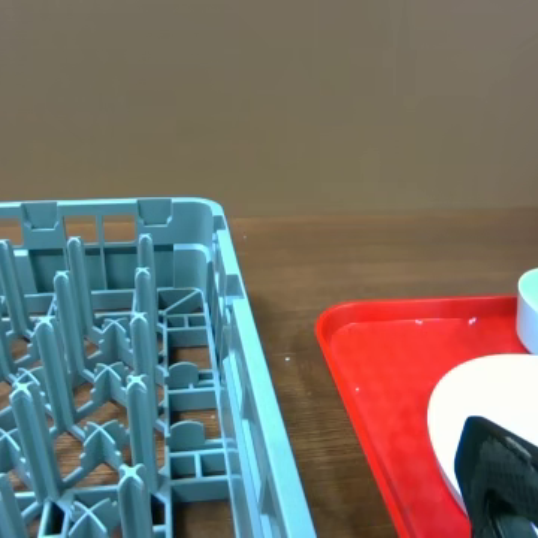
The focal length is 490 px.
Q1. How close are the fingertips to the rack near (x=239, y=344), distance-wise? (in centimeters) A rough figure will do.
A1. 13

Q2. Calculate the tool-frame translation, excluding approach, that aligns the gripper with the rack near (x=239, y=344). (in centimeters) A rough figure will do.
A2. right 1 and down 6

